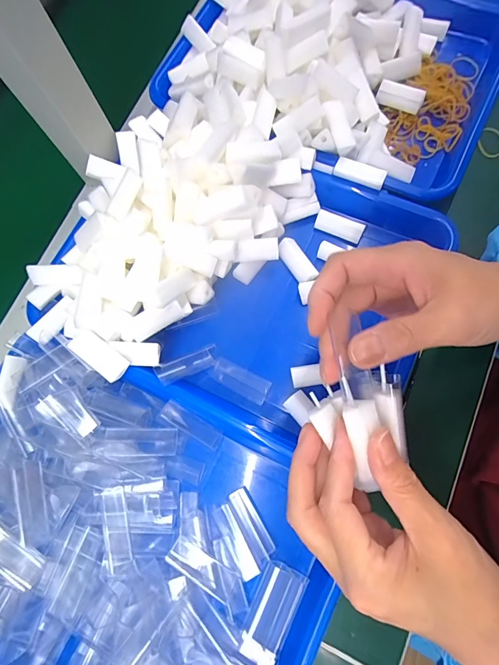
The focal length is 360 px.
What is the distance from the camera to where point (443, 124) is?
0.376m

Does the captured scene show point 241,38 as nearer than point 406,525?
No

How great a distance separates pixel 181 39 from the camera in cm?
40.1

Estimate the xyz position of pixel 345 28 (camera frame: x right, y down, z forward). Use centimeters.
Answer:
(9.0, -28.6, 34.2)

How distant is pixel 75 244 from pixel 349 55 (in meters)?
0.310

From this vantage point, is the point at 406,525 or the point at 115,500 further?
the point at 115,500

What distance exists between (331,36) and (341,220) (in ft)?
0.582

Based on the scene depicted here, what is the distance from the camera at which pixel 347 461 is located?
0.202 metres

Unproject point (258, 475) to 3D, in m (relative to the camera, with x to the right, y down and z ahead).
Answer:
(0.007, 0.120, 0.305)

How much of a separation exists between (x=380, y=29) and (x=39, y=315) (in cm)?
43.4

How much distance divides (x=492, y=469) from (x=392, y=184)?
0.254 meters

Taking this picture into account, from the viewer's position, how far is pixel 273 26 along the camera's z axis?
372 mm

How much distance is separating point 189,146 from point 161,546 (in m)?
0.336

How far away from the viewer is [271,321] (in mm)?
339

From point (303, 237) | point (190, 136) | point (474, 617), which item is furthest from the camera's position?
point (303, 237)

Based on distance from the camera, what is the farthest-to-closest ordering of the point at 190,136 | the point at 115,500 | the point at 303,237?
1. the point at 303,237
2. the point at 190,136
3. the point at 115,500

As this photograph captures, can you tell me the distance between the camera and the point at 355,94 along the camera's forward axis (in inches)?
12.94

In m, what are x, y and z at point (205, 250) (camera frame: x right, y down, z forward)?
(-0.037, -0.070, 0.309)

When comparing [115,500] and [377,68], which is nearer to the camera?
[115,500]

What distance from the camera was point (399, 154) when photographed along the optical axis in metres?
0.375

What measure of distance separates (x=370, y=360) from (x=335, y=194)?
0.209 m

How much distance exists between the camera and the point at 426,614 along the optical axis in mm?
173

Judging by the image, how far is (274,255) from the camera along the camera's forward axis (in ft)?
1.076
